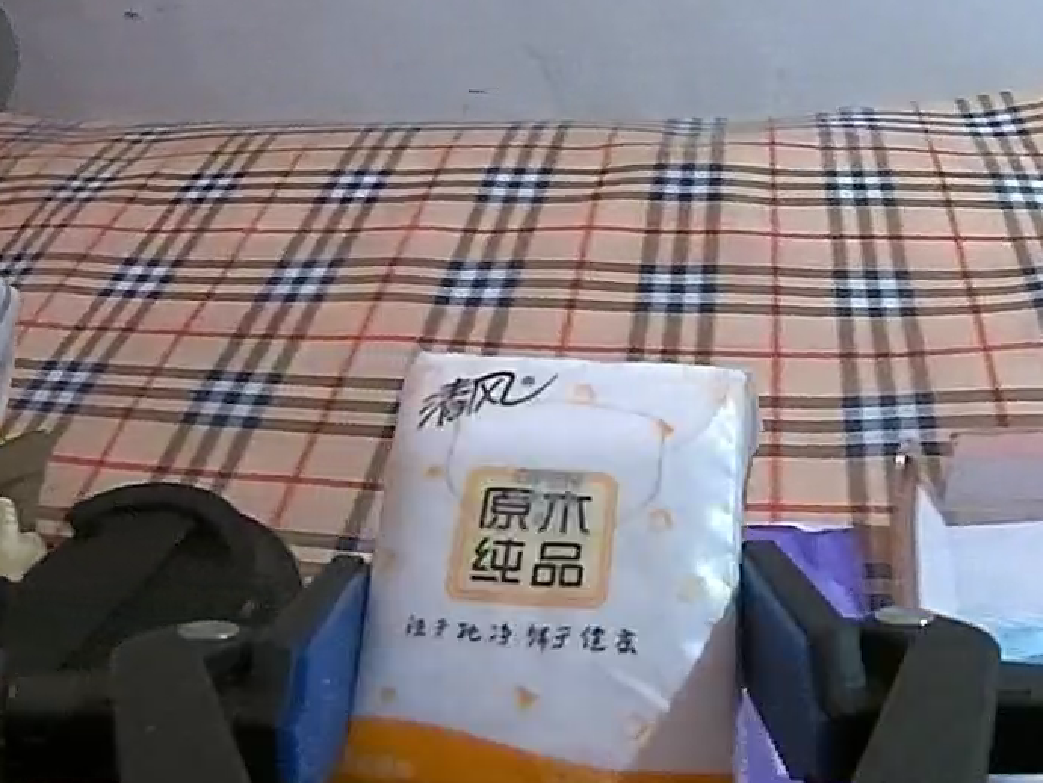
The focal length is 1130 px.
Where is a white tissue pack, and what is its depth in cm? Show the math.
Location: (544, 668)
Endpoints: (372, 581), (731, 607)
Size in pixels = √((731 − 372)² + (607 − 581)²) = 360 px
True size ≈ 4.2 cm
Distance from the camera = focal length × true size / size in pixels = 1130 × 4.2 / 360 = 13.2 cm
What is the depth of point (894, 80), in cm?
110.7
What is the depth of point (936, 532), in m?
0.392
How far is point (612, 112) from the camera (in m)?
1.191
